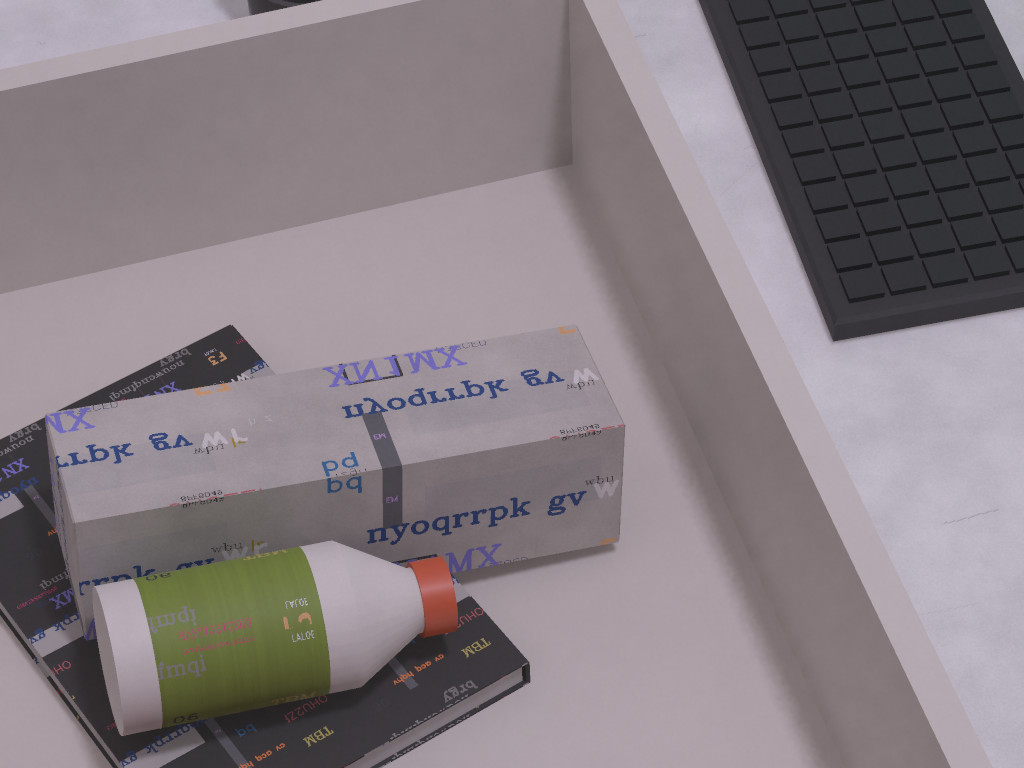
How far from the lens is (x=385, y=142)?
139.4 centimetres

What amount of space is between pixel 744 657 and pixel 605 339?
7.24 inches

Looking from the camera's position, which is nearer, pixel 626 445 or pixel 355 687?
pixel 355 687

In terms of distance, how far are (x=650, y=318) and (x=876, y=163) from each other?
0.467 feet

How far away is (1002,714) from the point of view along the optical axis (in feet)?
4.008

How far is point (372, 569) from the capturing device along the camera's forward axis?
1.194 meters

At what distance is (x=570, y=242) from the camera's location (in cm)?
140.3

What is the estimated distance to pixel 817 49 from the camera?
57.67 inches

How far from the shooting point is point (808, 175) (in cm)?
140.7

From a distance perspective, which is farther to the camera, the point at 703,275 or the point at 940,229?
the point at 940,229

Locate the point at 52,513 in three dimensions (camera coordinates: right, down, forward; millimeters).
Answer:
(-190, 54, 1285)

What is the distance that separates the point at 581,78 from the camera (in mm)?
1376

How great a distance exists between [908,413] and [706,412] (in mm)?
97

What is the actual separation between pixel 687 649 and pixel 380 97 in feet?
0.971

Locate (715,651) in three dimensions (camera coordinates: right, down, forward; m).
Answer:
(0.082, 0.107, 1.243)

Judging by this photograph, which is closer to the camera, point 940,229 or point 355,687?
point 355,687

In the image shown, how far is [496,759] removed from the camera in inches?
47.68
